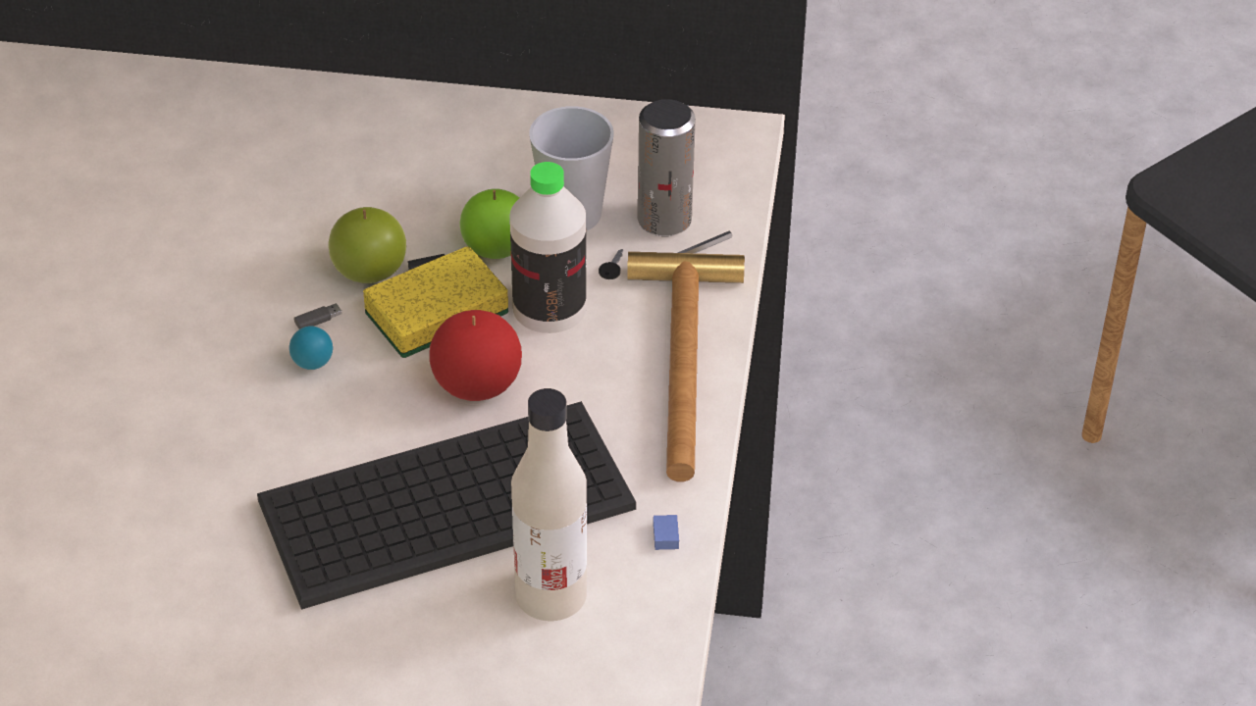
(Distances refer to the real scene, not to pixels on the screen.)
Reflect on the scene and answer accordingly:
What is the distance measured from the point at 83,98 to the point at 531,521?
840mm

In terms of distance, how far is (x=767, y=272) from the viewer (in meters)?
2.80

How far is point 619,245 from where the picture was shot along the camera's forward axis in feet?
7.78

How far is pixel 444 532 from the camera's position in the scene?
6.853 feet

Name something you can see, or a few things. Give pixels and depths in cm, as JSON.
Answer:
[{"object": "block", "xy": [665, 531], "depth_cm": 209.9}]

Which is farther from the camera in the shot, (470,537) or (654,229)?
(654,229)

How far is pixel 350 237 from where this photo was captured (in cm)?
228.6

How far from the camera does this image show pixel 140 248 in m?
2.36

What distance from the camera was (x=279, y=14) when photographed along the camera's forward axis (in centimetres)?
263.1

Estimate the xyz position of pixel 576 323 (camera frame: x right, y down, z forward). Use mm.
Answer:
(-48, -28, 2292)

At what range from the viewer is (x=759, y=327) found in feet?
9.38

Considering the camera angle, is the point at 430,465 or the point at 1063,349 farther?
the point at 1063,349

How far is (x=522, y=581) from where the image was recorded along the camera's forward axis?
2024mm

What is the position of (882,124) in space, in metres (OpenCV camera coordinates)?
(0.409, -0.368, 3.955)

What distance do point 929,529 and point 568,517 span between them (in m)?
1.46

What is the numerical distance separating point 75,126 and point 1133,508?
5.236ft

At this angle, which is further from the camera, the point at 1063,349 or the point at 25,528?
the point at 1063,349

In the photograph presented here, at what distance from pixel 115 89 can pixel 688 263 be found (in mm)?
651
